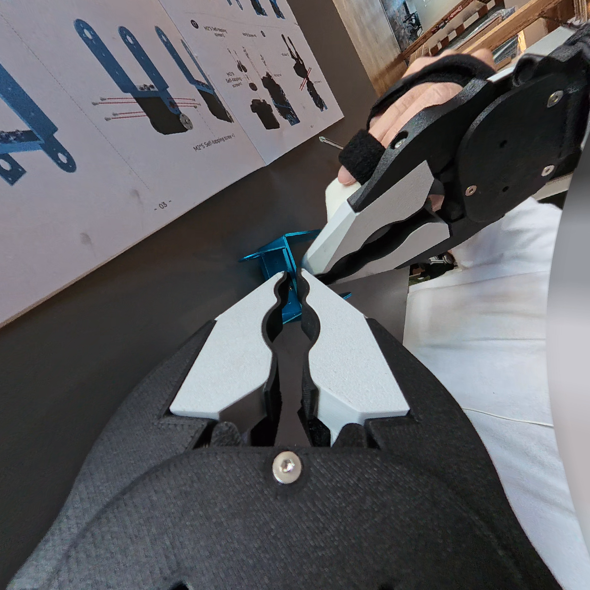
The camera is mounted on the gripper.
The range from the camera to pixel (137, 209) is 11.4 cm.
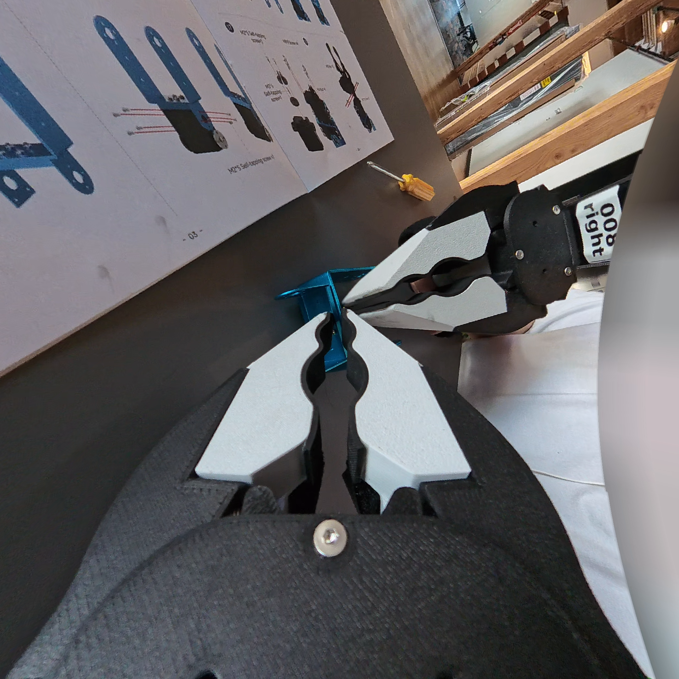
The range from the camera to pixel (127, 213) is 10.5 cm.
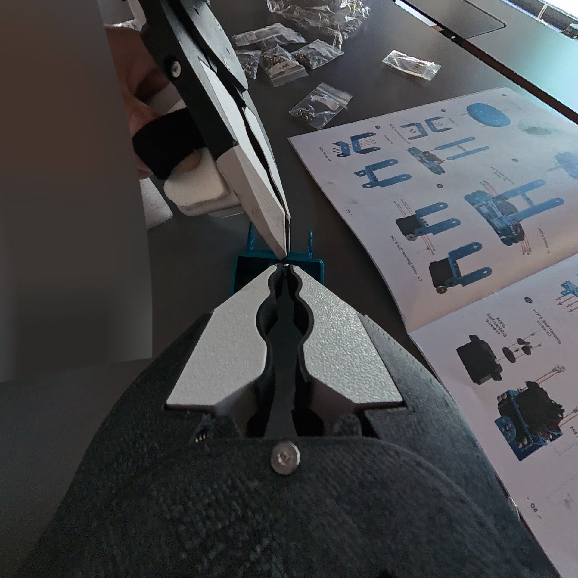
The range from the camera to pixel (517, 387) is 15.4 cm.
